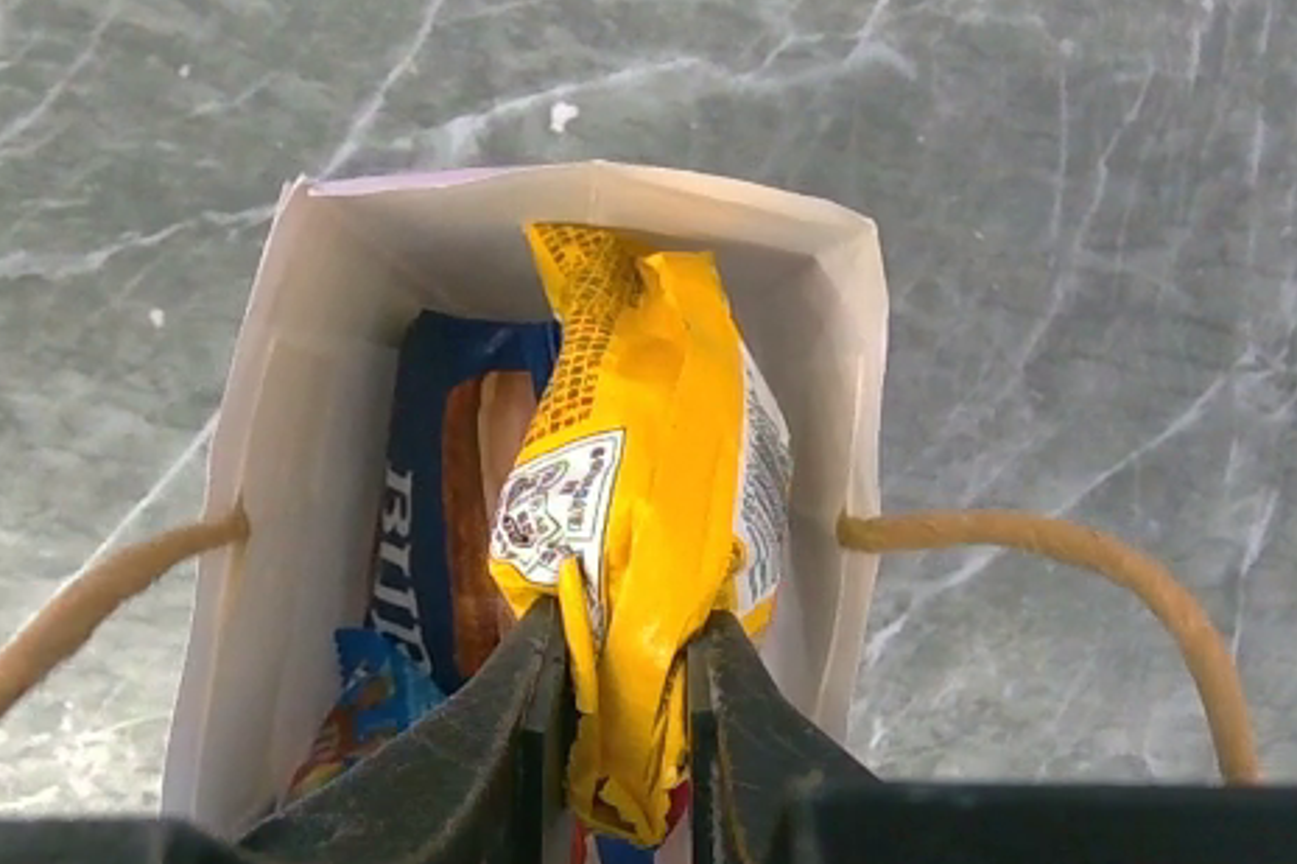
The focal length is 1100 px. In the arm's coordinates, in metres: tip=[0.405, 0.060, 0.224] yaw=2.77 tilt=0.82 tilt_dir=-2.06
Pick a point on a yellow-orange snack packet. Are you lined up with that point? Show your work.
Yellow-orange snack packet: at (644, 510)
Spot straight below the gripper: (663, 613)
Gap right in the image ≈ -0.004 m
Gap up in the image ≈ 0.015 m
Image right, in the arm's axes = (cos(yaw), sin(yaw)) = (cos(2.77), sin(2.77)) = (-0.932, 0.363)
Image up, in the arm's axes = (-sin(yaw), cos(yaw)) = (-0.363, -0.932)
Move = gap right × image right + gap up × image up = -0.004 × (-0.932, 0.363) + 0.015 × (-0.363, -0.932) = (-0.002, -0.015) m
Target = tip + move = (0.405, 0.060) + (-0.002, -0.015) = (0.403, 0.045) m
Length of the move = √((-0.002)² + (-0.015)²) = 0.015 m
Lined up (within 0.02 m)? 0.015 < 0.02, so yes
